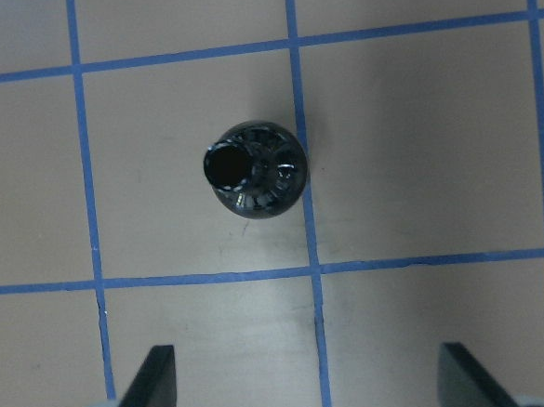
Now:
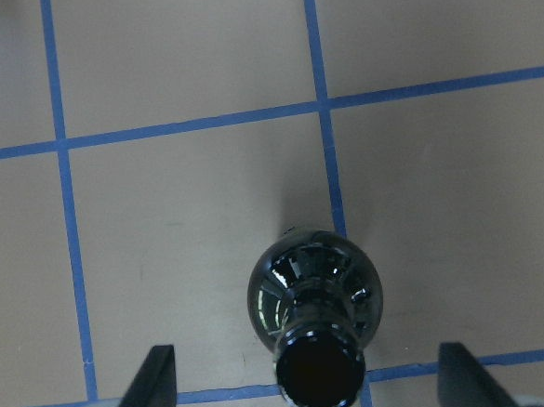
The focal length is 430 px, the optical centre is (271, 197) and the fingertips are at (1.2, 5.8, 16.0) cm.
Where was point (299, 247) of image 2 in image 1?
[250, 128]
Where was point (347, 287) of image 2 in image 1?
[279, 159]
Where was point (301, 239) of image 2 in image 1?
[253, 124]
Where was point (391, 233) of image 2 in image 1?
[345, 153]
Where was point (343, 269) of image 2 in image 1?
[278, 147]
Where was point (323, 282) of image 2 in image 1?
[261, 147]
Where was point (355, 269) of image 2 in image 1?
[289, 151]
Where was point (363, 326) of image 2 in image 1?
[287, 190]
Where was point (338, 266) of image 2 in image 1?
[276, 145]
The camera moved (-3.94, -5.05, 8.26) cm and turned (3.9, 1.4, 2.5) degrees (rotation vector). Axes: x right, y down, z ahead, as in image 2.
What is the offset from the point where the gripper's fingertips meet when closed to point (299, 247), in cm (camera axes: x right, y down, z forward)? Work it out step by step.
Same point in image 1: (250, 128)
Lens distortion: small
With the camera's turn undone = (250, 128) rotated by (-3.9, -1.4, -2.5) degrees = (237, 159)
Shift in y = 159 - 247 = -88 px
Pixels from centre = 159 - 197 = -38 px
Depth = (focal length × move down - pixels from centre × move ahead) / shift = (430 × (-5.05) - (-38) × 8.26) / (-88) = (-2171.5 - (-313.88)) / (-88) = -1857.62 / (-88) = 21.1 cm
Right of the camera = (x - centre x) × depth / focal length = (299 - 271) × 21.1 / 430 = 1.4 cm
Down from the camera = (y - centre y) × depth / focal length = (247 - 197) × 21.1 / 430 = 2.5 cm
Offset = (right, down, depth) - fingertips = (1.4, 2.5, 21.1) - (1.2, 5.8, 16.0) = (0.2, -3.3, 5.1) cm
Between the fingers? no
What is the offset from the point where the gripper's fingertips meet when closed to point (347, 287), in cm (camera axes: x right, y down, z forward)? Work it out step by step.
Same point in image 1: (279, 159)
Lens distortion: small
With the camera's turn undone = (279, 159) rotated by (-3.9, -1.4, -2.5) degrees = (267, 188)
Shift in y = 188 - 287 = -99 px
Pixels from centre = 188 - 197 = -9 px
Depth = (focal length × move down - pixels from centre × move ahead) / shift = (430 × (-5.05) - (-9) × 8.26) / (-99) = (-2171.5 - (-74.34)) / (-99) = -2097.16 / (-99) = 21.2 cm
Right of the camera = (x - centre x) × depth / focal length = (347 - 271) × 21.2 / 430 = 3.7 cm
Down from the camera = (y - centre y) × depth / focal length = (287 - 197) × 21.2 / 430 = 4.4 cm
Offset = (right, down, depth) - fingertips = (3.7, 4.4, 21.2) - (1.2, 5.8, 16.0) = (2.5, -1.4, 5.2) cm
Between the fingers? no
